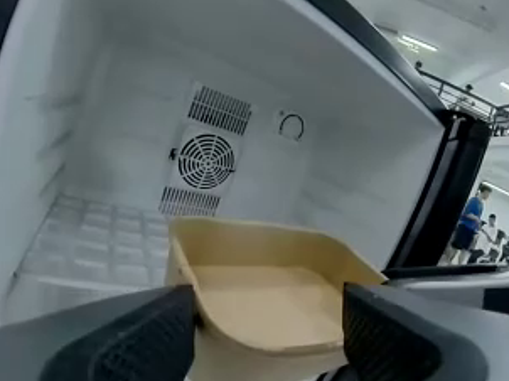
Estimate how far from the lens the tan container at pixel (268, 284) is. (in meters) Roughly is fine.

Roughly 0.15 m.

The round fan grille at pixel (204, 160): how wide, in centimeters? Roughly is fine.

Close to 8 cm.

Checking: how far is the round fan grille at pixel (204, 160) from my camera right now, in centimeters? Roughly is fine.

Roughly 34 cm.

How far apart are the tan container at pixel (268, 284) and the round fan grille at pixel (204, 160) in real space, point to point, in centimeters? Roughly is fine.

Straight line: 23 cm.

